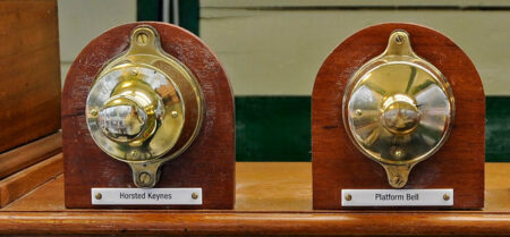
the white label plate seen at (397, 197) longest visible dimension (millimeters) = 99
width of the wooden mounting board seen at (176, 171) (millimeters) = 158
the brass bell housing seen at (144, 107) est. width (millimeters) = 104
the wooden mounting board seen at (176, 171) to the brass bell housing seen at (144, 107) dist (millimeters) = 79
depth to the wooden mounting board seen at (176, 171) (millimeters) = 843
